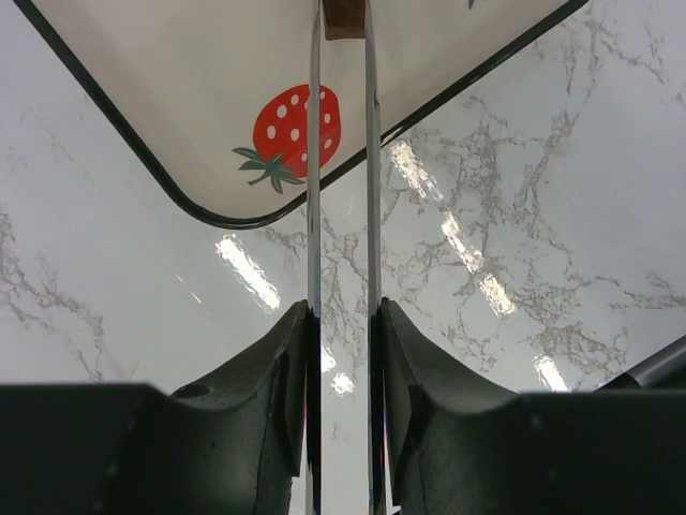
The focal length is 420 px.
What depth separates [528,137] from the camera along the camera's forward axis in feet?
0.769

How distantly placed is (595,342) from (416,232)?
13.9 centimetres

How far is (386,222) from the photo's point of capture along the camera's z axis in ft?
0.798

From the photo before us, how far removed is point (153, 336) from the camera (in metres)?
0.254

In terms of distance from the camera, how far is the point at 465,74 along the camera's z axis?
0.683ft

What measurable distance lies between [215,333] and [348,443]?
4.48 inches

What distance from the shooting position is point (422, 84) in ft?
0.729

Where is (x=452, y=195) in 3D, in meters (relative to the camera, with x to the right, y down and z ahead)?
(0.059, -0.036, 0.241)

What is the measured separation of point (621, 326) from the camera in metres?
0.265

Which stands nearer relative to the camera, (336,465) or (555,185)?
(555,185)

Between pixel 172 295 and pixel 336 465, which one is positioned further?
pixel 336 465

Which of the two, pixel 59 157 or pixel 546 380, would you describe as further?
pixel 546 380

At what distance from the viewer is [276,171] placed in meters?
0.229

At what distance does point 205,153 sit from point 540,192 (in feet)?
0.624

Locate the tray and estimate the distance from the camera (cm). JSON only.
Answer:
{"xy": [162, 87], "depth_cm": 21.8}

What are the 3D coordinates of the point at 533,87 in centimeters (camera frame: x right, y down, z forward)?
(10.1, -9.4, 22.8)

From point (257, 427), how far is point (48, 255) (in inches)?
9.41

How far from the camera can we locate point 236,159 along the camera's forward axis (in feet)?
0.748
